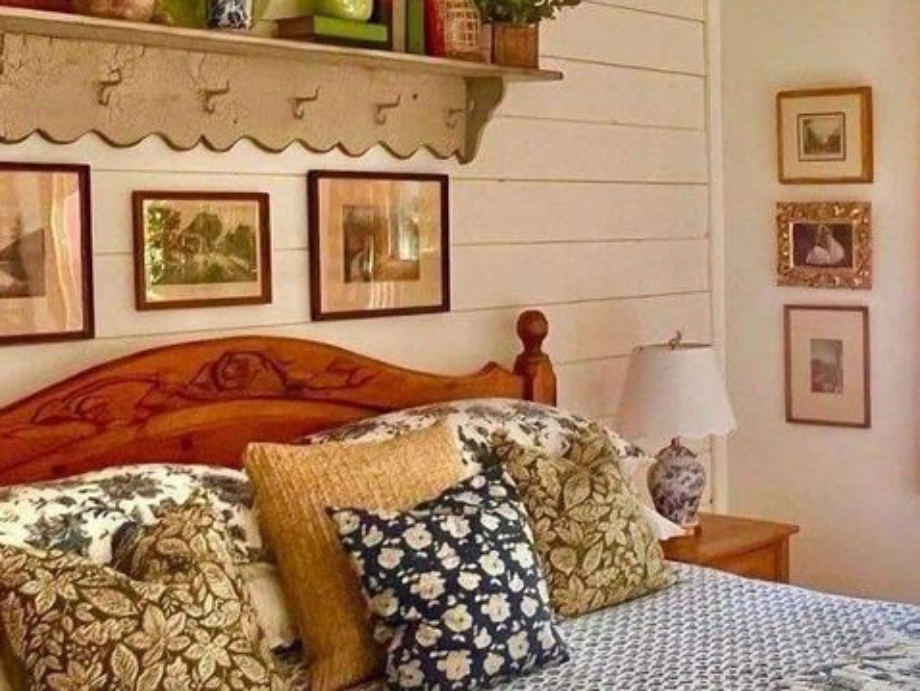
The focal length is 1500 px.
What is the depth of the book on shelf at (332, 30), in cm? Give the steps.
Edge pixels: (274, 25), (388, 37)
True span ≈ 23.4 cm
Span in pixels = √((388 - 274)² + (37 - 25)²) = 115 px
Distance from the camera = focal length × true span / span in pixels = 1500 × 23.4 / 115 = 305.2 cm
